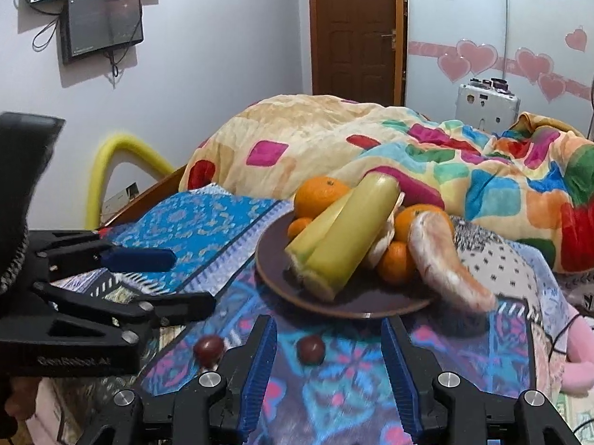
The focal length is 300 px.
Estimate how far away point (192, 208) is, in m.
0.41
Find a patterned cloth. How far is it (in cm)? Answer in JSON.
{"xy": [559, 193], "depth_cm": 46.6}
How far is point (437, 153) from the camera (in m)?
0.66
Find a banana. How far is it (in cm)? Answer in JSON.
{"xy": [325, 273], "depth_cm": 21.6}
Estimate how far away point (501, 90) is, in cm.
131.4
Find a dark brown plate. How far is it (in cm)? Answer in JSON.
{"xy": [365, 299], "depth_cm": 24.3}
